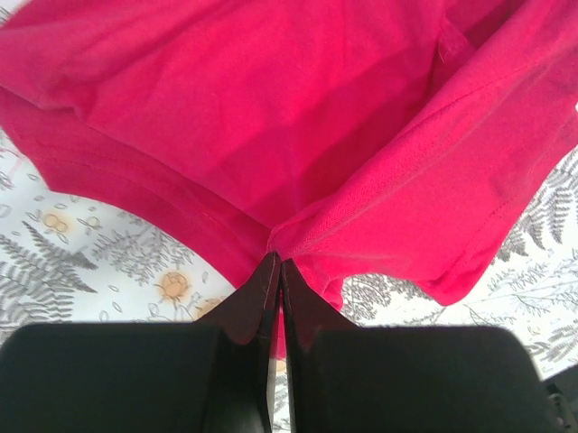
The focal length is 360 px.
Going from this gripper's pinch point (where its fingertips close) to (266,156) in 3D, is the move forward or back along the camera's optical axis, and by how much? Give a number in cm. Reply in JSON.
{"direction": "forward", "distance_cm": 5.5}

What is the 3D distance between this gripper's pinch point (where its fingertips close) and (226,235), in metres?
0.079

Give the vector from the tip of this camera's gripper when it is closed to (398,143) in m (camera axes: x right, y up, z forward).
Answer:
(0.053, 0.052, 0.007)

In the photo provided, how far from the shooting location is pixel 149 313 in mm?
246

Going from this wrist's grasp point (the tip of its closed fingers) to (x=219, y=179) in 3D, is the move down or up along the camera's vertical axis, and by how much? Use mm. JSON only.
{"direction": "up", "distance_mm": 41}

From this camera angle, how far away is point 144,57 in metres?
0.173

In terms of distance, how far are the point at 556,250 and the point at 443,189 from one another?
131 mm

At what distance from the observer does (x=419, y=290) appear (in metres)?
0.260

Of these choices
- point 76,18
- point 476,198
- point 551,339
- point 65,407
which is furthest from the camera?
point 551,339

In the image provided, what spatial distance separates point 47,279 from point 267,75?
18.9 cm

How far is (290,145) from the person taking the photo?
20.3 centimetres

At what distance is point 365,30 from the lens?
0.184 metres

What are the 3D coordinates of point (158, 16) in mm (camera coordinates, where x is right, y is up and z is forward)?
(-57, 93, 161)

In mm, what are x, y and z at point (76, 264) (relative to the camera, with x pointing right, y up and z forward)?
(-132, -29, 226)

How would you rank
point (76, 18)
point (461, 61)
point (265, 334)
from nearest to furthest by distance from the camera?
point (265, 334) → point (76, 18) → point (461, 61)

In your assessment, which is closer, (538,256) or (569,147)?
(569,147)

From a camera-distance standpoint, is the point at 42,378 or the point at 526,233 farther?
the point at 526,233

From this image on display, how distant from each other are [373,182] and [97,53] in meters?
0.137

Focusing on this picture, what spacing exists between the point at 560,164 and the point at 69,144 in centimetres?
30.1

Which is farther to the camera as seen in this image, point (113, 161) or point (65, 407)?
point (113, 161)

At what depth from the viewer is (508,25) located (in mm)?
161

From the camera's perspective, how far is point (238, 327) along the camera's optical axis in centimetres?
7.5

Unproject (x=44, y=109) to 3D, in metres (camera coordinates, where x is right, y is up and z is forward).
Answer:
(-0.112, 0.052, 0.166)

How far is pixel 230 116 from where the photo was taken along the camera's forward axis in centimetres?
19.3

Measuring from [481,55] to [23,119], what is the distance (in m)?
0.227

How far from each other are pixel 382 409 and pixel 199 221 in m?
0.195

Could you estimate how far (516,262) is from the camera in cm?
25.9
